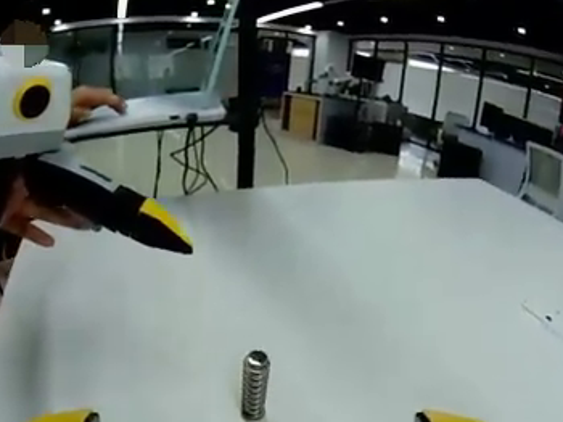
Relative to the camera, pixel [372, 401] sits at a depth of 0.214 m.
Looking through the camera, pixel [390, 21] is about 5.388 m away.
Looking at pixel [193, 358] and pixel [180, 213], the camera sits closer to pixel [193, 358].
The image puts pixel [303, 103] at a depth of 5.018 m.
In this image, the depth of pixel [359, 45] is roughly 5.924 m.
